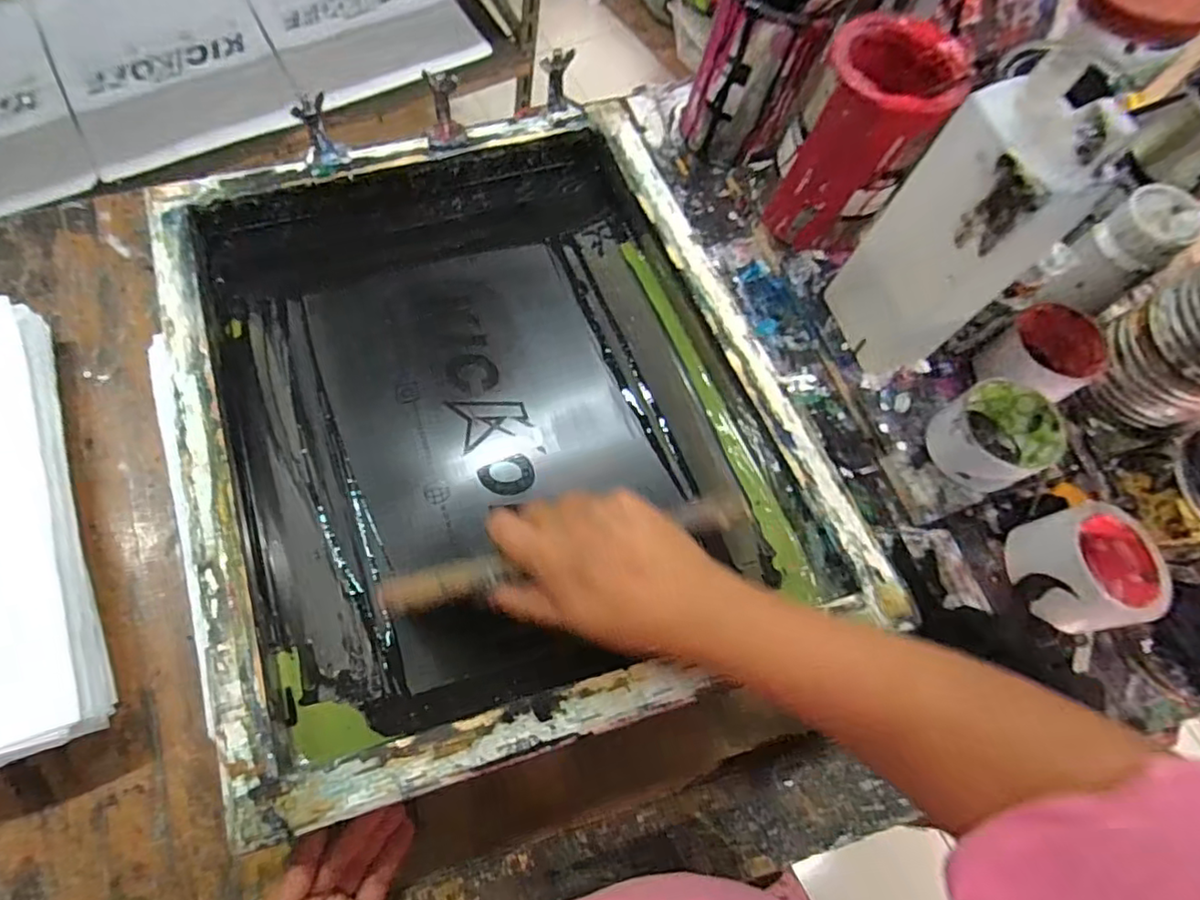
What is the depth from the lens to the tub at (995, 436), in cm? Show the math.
Edge pixels: (923, 436), (1068, 436)
Real size parallel to the image plane ≈ 12.1 cm
Size in the image = 1068 − 923 = 145 px
Focal length ≈ 610 px
Distance = focal length × real size / size in the image = 610 × 12.1 / 145 = 50.9 cm
